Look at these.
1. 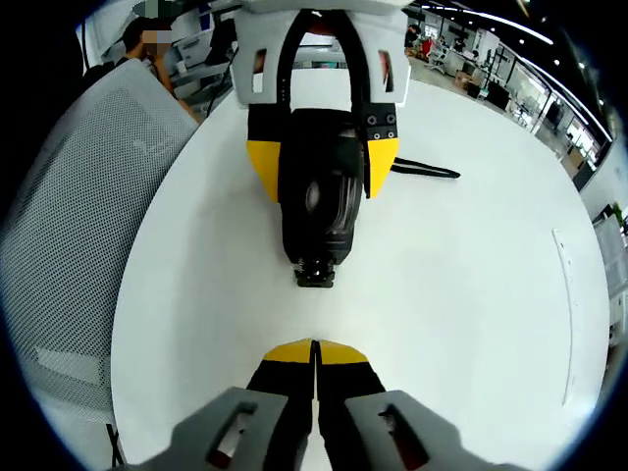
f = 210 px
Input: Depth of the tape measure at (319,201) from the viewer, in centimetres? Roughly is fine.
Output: The distance from the camera to the tape measure at (319,201) is 10 cm.
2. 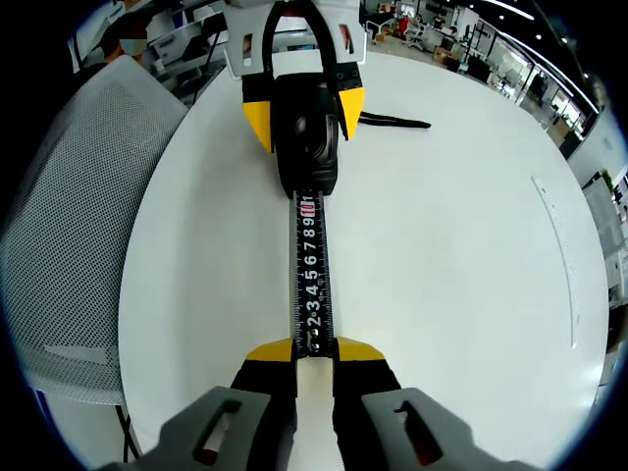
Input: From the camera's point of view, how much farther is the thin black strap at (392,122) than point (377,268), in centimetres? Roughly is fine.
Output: Behind point (377,268), at a greater camera distance, sits the thin black strap at (392,122), by 6 cm.
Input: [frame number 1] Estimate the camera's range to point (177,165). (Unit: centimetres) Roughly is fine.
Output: Point (177,165) lies at roughly 21 cm from the camera.
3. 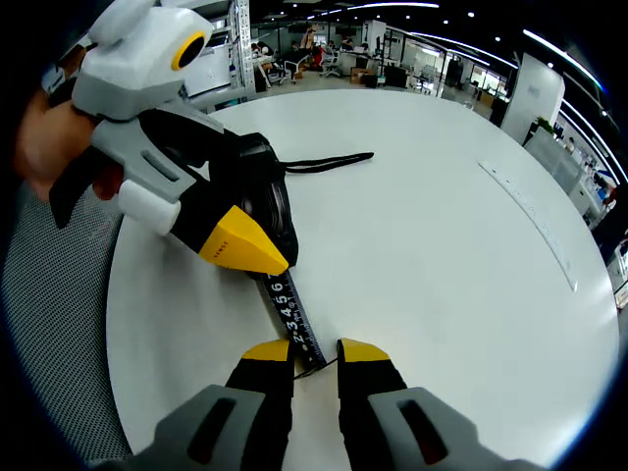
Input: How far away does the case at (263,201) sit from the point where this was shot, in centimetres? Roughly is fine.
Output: The case at (263,201) appears at a camera distance of 11 cm.
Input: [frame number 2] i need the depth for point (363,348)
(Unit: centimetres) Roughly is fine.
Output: Looking through the camera, point (363,348) is about 9 cm away.
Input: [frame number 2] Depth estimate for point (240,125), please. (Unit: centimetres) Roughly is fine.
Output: The depth of point (240,125) is 21 cm.
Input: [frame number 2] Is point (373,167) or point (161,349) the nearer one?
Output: Of point (373,167) and point (161,349), the one in front from the camera's view is point (161,349).
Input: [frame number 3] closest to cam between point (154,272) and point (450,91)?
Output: Of point (154,272) and point (450,91), the lower depth value goes to point (154,272).
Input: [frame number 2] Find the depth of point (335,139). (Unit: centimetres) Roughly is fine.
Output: The range from the camera to point (335,139) is 13 cm.
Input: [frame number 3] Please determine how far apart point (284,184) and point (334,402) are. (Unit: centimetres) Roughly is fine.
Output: The distance from point (284,184) to point (334,402) is 14 cm.
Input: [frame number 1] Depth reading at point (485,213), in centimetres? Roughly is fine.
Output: The image puts point (485,213) at a depth of 17 cm.
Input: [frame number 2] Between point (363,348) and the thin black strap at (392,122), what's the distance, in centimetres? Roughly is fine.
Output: From point (363,348) to the thin black strap at (392,122) it is 23 cm.
